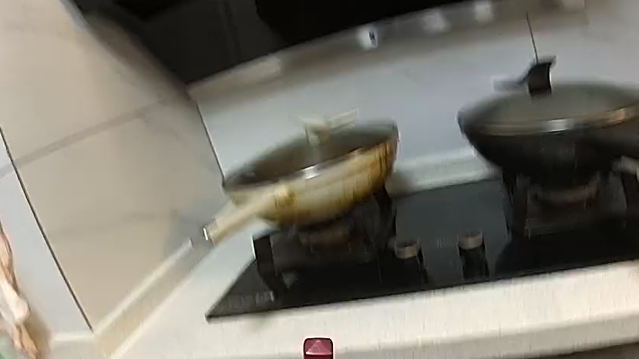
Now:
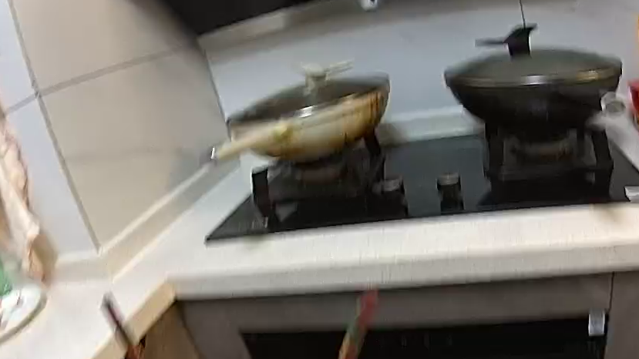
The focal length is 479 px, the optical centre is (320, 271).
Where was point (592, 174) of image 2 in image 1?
[623, 222]
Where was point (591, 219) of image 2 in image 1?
[630, 279]
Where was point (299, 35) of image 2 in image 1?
[296, 79]
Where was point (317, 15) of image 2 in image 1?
[315, 57]
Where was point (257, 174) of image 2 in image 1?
[258, 240]
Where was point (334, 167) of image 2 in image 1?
[342, 228]
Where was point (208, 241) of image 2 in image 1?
[209, 319]
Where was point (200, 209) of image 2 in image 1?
[197, 279]
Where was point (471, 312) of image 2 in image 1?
out of view
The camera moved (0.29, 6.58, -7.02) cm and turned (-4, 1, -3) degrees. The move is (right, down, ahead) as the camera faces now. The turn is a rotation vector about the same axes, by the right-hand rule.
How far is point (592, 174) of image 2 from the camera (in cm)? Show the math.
Same point in image 1: (623, 222)
Lens distortion: too large to triangulate
Depth ≈ 68.1 cm
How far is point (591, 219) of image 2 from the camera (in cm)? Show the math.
Same point in image 1: (630, 279)
Lens distortion: too large to triangulate
Depth ≈ 58.1 cm
